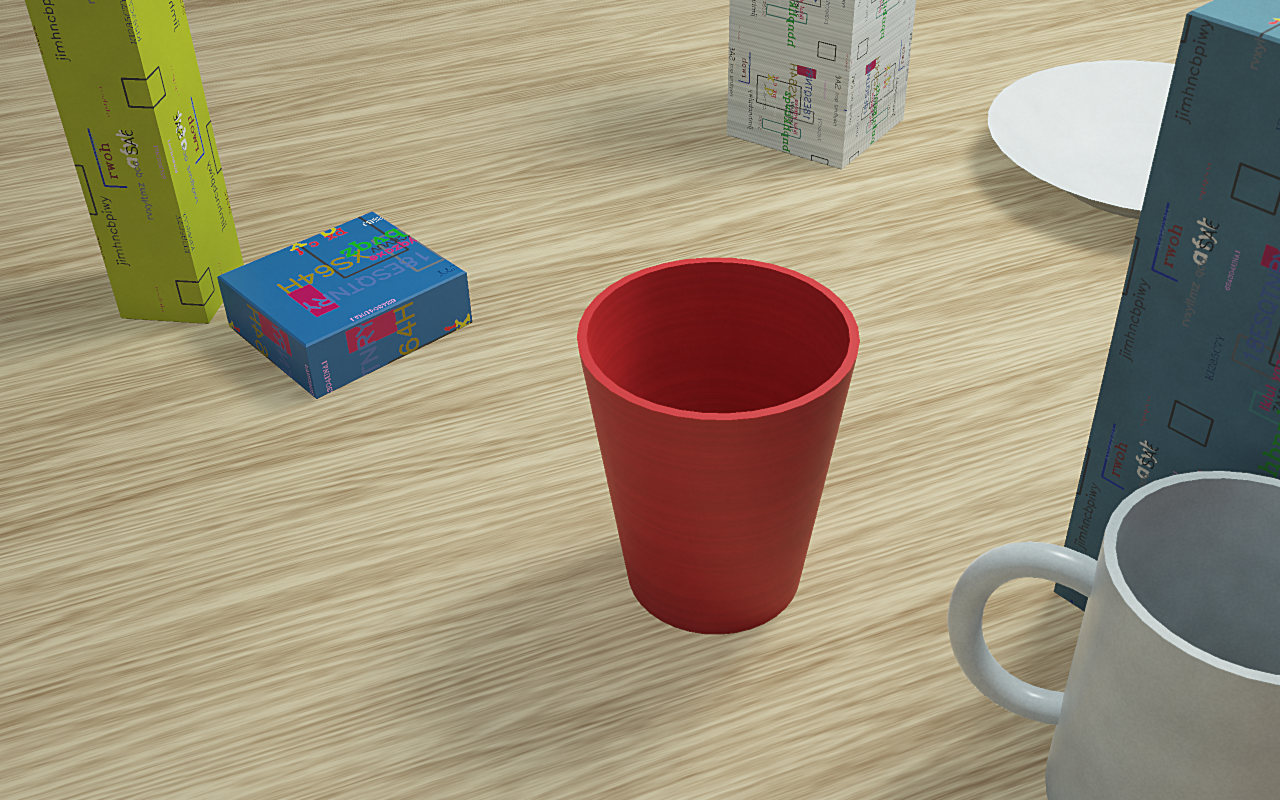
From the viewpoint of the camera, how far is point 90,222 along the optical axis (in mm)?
693

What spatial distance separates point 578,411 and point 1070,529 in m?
0.202

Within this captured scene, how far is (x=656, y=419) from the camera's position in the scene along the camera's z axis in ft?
1.310

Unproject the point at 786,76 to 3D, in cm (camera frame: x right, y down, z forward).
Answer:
(7.5, -16.6, 70.9)

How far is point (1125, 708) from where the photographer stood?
356mm

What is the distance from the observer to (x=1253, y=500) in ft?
1.253

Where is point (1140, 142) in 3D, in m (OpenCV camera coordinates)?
(0.263, -0.135, 0.728)

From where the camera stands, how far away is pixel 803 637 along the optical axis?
46.5 cm

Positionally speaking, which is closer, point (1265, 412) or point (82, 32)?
point (1265, 412)

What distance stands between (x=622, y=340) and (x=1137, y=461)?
16.6cm

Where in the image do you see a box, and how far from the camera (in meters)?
(345,302), 0.581 meters

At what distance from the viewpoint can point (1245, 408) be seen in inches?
15.19

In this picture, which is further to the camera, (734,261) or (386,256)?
(386,256)

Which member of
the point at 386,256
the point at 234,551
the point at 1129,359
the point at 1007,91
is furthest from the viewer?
the point at 1007,91

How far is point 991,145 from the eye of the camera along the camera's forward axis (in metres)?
0.738

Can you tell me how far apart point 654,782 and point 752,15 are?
16.67 inches

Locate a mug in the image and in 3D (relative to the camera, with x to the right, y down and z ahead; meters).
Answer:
(1138, 672), at (0.125, 0.068, 0.347)

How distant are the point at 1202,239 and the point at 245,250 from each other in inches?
17.82

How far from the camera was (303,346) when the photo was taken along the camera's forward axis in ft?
1.831
